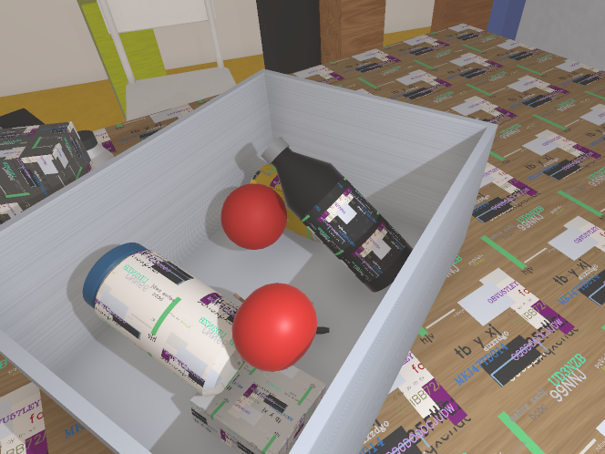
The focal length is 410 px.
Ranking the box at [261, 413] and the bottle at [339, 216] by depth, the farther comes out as the bottle.
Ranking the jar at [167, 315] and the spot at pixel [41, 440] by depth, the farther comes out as the spot at pixel [41, 440].
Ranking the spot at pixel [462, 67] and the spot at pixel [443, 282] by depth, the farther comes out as the spot at pixel [462, 67].
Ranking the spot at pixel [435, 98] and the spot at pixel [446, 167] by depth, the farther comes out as the spot at pixel [435, 98].
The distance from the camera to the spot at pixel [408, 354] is 41.2 cm.
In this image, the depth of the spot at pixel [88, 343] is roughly 44.4 cm.
